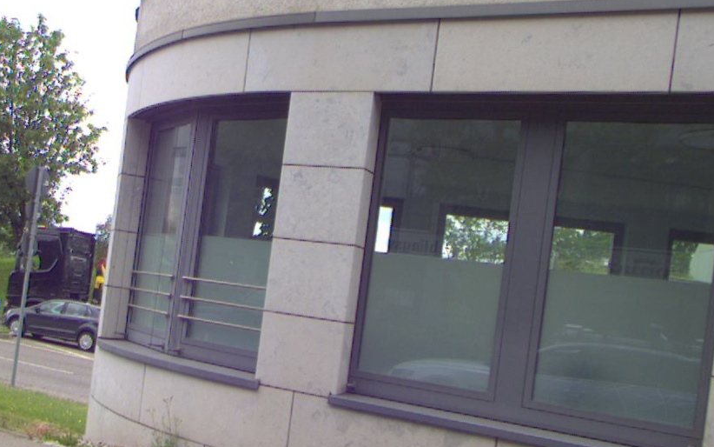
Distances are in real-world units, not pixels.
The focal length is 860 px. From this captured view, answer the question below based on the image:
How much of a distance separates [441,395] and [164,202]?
3.34 m

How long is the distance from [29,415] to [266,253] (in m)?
4.69

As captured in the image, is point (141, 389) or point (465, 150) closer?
point (141, 389)

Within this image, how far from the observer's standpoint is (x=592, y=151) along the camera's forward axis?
8.01 metres

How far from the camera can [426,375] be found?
19.1ft

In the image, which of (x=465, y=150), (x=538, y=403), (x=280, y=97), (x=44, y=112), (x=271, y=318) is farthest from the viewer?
(x=44, y=112)

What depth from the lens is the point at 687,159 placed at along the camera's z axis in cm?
793

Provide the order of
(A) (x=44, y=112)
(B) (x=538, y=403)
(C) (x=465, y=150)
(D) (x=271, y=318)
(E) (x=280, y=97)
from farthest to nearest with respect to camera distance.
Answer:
(A) (x=44, y=112) > (C) (x=465, y=150) > (E) (x=280, y=97) > (D) (x=271, y=318) > (B) (x=538, y=403)

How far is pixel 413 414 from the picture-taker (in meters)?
5.53

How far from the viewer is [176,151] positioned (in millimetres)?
6962

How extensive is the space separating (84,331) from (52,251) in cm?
462

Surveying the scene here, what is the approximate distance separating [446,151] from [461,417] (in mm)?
3445

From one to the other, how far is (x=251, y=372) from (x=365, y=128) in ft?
6.17

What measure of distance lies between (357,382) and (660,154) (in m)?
3.50

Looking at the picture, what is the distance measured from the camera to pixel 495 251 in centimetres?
580

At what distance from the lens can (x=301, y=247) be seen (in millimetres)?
5977

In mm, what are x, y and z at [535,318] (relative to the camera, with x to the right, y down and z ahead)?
(1076, 577, 5637)

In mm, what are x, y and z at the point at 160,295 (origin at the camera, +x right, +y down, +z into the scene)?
(-1632, 567, 6994)

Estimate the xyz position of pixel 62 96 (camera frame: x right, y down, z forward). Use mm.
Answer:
(-12042, -5139, 34148)

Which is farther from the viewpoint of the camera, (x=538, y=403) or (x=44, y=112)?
(x=44, y=112)

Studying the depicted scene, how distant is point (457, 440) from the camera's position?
18.0 feet

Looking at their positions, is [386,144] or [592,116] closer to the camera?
[592,116]

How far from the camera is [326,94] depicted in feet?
19.8
